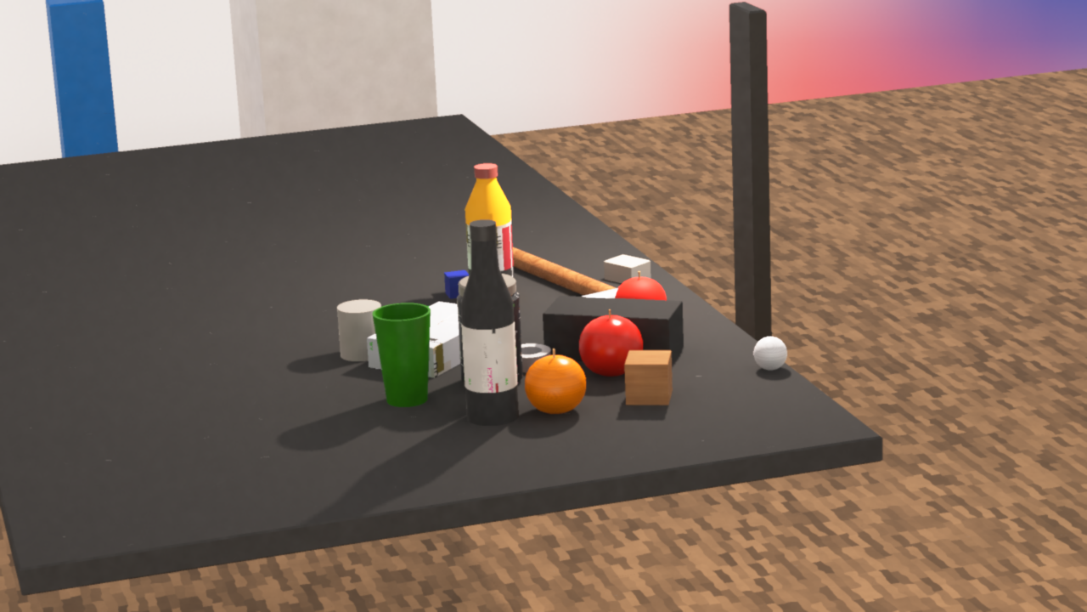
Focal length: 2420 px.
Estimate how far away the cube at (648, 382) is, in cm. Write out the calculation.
True span ≈ 6.2 cm
Edges: (648, 351), (648, 405)
Span in the image = 405 - 351 = 54 px
Depth = focal length · true span / span in the image = 2420 · 6.2 / 54 = 277.9 cm
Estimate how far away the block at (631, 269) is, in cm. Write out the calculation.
True span ≈ 6.2 cm
Edges: (604, 269), (650, 269)
Span in the image = 650 - 604 = 46 px
Depth = focal length · true span / span in the image = 2420 · 6.2 / 46 = 326.2 cm
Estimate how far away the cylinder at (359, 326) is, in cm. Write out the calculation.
True span ≈ 7.5 cm
Edges: (359, 300), (359, 360)
Span in the image = 360 - 300 = 60 px
Depth = focal length · true span / span in the image = 2420 · 7.5 / 60 = 302.5 cm
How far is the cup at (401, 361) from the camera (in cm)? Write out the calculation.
True span ≈ 12.2 cm
Edges: (401, 303), (401, 406)
Span in the image = 406 - 303 = 103 px
Depth = focal length · true span / span in the image = 2420 · 12.2 / 103 = 286.6 cm
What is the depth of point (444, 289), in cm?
326.9
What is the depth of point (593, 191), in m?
6.95
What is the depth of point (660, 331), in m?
2.91
